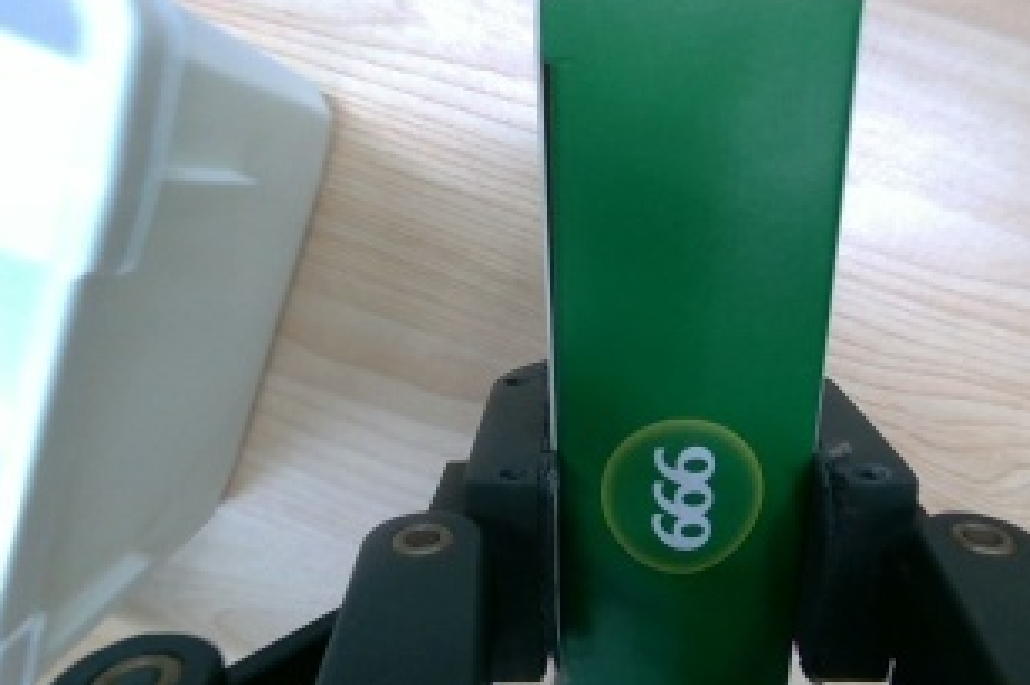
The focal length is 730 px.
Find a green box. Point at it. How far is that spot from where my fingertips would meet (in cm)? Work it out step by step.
Where the fingertips would meet: pixel (657, 424), depth ≈ 11.2 cm
Green box: pixel (696, 75), depth ≈ 7.2 cm
Forward = object depth − fingertip depth = 7.2 − 11.2 = -4.0 cm
Right of the fingertips ≈ 0.1 cm
Down from the fingertips ≈ -3.7 cm
Straight-line distance = √(forward² + right² + down²) = √((-4.0)² + 0.1² + (-3.7)²) = 5.4 cm
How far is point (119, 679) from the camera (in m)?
0.06
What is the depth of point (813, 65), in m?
0.07
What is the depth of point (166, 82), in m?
0.11
